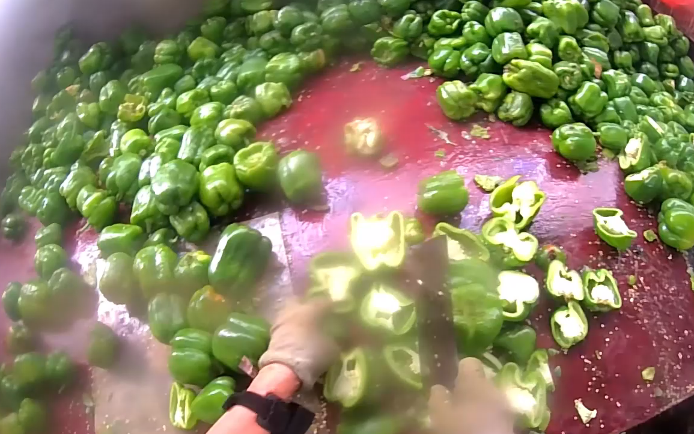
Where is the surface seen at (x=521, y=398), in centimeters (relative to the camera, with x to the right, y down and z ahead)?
(21.4, 21.3, 37.6)

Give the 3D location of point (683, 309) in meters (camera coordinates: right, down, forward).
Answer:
(0.605, 0.124, 0.447)

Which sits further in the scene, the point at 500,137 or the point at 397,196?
the point at 500,137

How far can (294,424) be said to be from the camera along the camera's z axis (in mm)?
361

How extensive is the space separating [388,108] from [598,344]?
59.3 cm

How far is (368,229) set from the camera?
20.70 inches

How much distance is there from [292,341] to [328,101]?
1.894 ft

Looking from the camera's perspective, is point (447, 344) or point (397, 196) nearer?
point (447, 344)

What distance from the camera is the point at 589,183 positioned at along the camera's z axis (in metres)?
0.621

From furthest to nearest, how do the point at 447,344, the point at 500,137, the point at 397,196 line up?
the point at 500,137 > the point at 397,196 > the point at 447,344

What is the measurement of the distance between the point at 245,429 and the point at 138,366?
1.013 feet

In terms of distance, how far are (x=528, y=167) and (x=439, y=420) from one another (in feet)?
1.732

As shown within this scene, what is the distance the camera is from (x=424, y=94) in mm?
790

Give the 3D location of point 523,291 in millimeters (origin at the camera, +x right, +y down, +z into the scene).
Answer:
(242, 94, 460)

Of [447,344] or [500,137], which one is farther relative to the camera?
[500,137]

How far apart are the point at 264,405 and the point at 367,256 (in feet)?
0.821

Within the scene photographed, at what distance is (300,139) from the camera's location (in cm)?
74.0

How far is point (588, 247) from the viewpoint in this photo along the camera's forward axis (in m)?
0.537

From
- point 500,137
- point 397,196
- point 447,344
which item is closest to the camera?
point 447,344

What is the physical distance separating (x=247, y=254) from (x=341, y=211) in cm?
17.8

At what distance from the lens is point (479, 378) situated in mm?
295

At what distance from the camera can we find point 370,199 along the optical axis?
0.626 metres

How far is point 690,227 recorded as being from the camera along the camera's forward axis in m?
0.466
